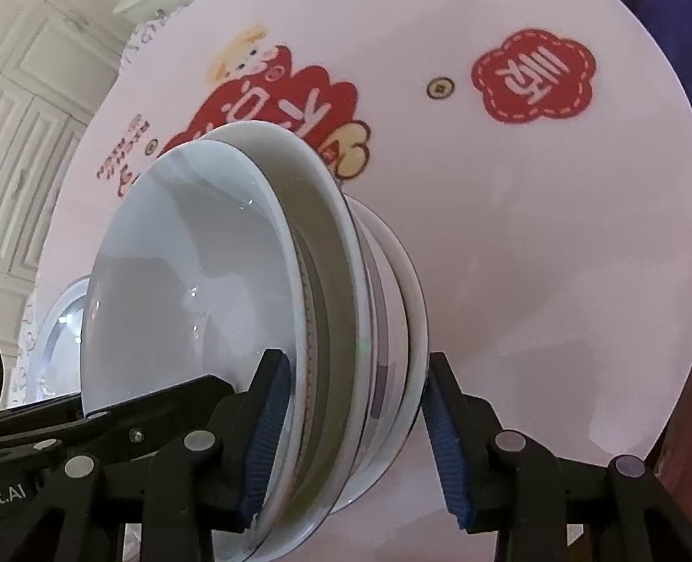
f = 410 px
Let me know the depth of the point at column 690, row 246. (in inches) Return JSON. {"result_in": 5.5}
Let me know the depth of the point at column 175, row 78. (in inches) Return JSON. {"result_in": 13.9}
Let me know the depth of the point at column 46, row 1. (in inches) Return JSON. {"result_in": 45.7}
